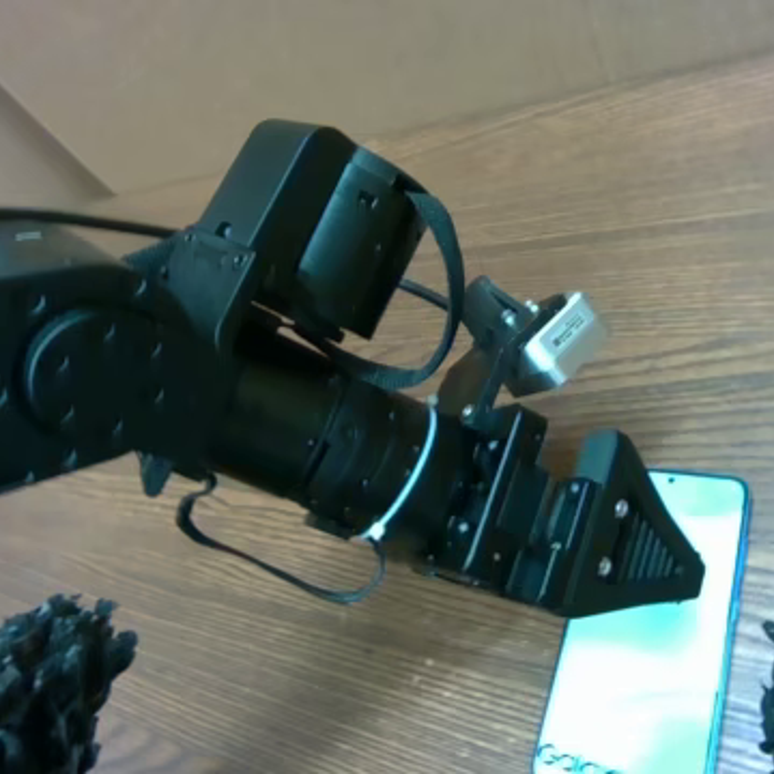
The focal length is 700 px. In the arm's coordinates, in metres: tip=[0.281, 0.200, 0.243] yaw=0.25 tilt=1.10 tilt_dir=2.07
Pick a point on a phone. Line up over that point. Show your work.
Phone: at (639, 684)
Spot straight below the gripper: below the picture
Offset right in the picture ≈ -0.026 m
Offset up in the picture ≈ 0.045 m
Picture right, in the arm's axes = (cos(yaw), sin(yaw)) = (cos(0.25), sin(0.25)) = (0.969, 0.247)
Picture up, in the arm's axes = (-sin(yaw), cos(yaw)) = (-0.247, 0.969)
Move = offset right × picture right + offset up × picture up = -0.026 × (0.969, 0.247) + 0.045 × (-0.247, 0.969) = (-0.036, 0.037) m
Goal = tip + move = (0.281, 0.200) + (-0.036, 0.037) = (0.245, 0.237) m
Distance to move = √((-0.036)² + 0.037²) = 0.052 m
Already lined up (within 0.02 m)? 0.052 ≥ 0.02, so no
